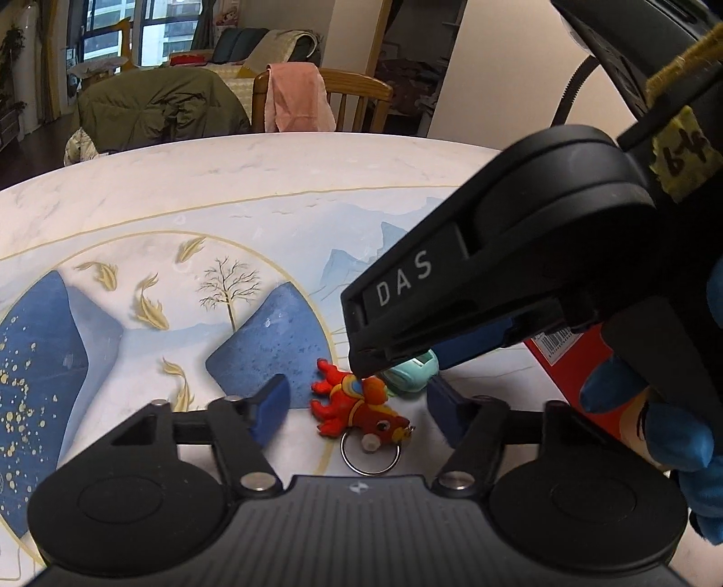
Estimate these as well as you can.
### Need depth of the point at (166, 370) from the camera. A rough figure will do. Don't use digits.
One hundred sixty millimetres

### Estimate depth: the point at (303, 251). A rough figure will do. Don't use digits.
Two hundred fifty-four millimetres

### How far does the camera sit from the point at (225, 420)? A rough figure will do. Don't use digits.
Eighty-four millimetres

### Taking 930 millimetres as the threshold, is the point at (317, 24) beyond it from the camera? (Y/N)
Y

